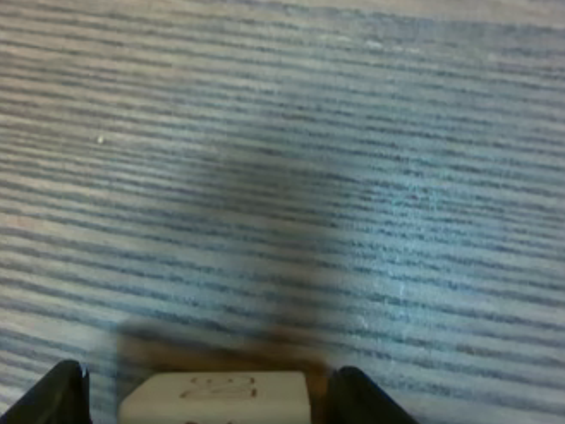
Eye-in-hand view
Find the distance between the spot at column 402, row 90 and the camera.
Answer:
around 12.4 centimetres
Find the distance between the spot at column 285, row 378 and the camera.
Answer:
around 10.4 centimetres
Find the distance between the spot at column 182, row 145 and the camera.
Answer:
around 12.2 centimetres
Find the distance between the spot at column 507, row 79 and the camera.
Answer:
around 12.4 centimetres
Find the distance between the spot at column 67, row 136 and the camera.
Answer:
around 12.2 centimetres
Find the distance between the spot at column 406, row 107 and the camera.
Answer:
around 12.4 centimetres
